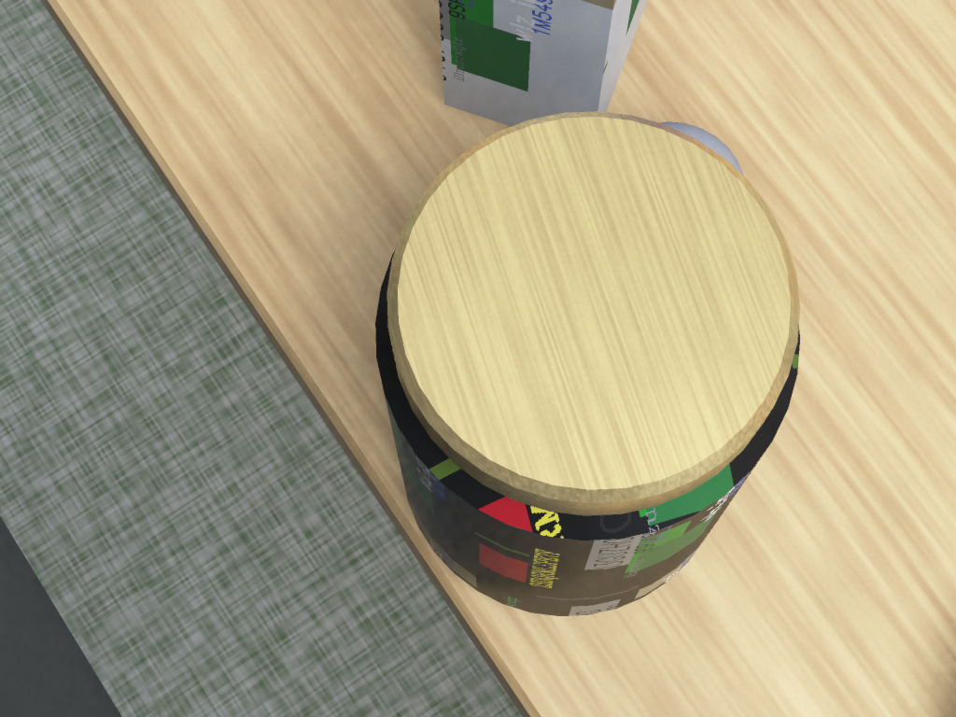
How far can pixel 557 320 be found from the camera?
0.982ft

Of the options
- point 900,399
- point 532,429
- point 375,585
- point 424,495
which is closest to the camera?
point 532,429

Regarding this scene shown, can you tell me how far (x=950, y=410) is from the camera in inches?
16.76

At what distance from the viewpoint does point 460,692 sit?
3.857 feet

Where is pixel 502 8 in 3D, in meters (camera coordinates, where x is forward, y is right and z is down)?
(0.388, 0.006, -0.081)

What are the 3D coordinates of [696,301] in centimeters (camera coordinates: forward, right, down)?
(30.0, 3.9, -1.0)

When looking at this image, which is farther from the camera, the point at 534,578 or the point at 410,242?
the point at 534,578

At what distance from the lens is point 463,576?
40.2cm

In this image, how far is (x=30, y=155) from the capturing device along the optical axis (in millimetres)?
1293

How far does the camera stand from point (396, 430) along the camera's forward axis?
32.8 cm

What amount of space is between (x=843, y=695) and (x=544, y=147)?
0.565 feet

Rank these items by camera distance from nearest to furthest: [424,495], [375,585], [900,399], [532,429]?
[532,429] → [424,495] → [900,399] → [375,585]

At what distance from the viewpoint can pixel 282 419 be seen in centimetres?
123.2

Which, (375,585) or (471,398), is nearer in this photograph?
(471,398)

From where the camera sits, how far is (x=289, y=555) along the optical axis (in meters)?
1.203

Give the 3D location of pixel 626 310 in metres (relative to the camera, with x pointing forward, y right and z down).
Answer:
(0.300, 0.027, -0.009)

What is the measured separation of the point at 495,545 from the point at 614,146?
84 millimetres

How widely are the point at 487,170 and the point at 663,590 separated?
146 mm

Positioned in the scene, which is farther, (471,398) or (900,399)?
(900,399)

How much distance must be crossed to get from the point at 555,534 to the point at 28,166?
1.061 m

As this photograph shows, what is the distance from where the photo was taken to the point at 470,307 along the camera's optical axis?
30.0 cm

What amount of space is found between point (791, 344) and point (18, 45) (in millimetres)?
1129

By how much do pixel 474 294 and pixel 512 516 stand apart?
4.2cm
